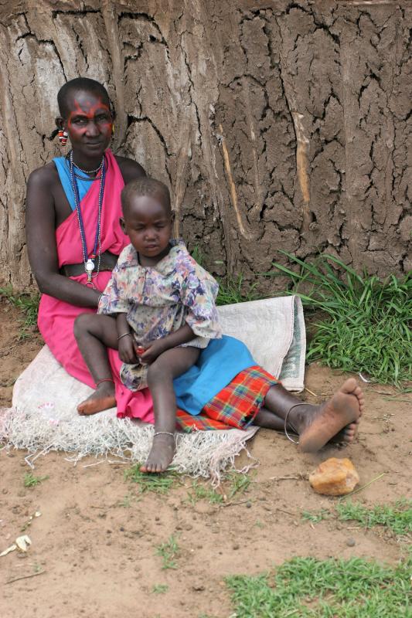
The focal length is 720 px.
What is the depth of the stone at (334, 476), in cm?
264.8
